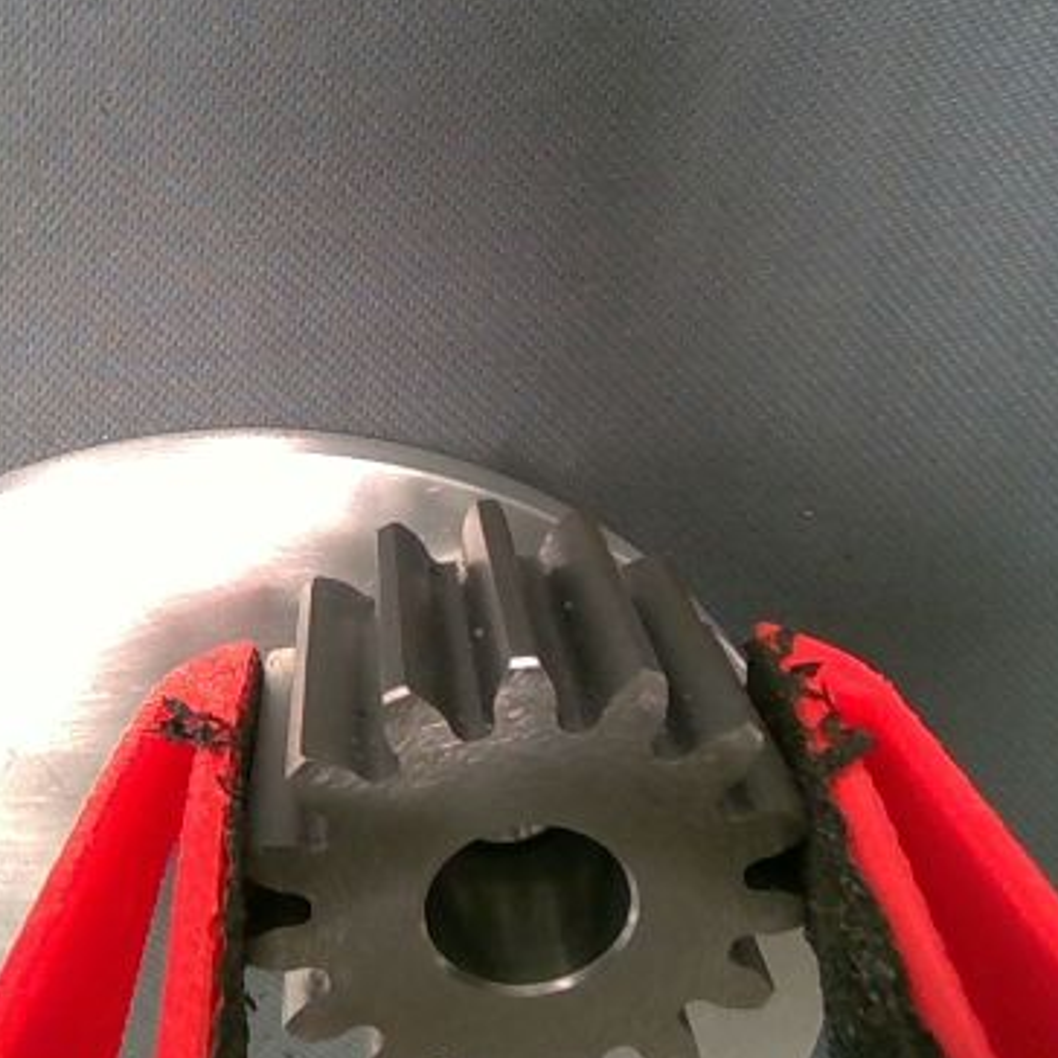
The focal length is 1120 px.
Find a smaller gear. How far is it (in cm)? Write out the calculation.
Pixel: (524, 792)
Opposite edges: (254, 794), (794, 794)
Size in the image = 794 - 254 = 540 px
Actual size ≈ 3.9 cm
Distance from the camera = focal length · actual size / size in the image = 1120 · 3.9 / 540 = 8.1 cm
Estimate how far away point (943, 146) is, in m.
0.116
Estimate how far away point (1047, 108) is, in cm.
11.5
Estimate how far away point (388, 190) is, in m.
0.114
